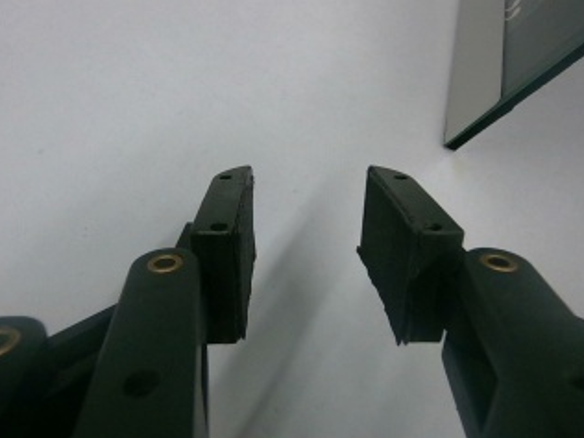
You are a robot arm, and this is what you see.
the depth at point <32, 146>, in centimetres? Roughly 13.7 centimetres.
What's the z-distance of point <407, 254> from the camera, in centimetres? It's about 8.1 centimetres away.
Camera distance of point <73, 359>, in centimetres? Depth: 6.3 centimetres.
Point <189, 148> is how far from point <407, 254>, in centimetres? I get 9.3 centimetres.
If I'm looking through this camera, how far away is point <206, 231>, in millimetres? Roughly 78 millimetres from the viewpoint.
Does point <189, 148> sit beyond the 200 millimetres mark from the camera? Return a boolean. false
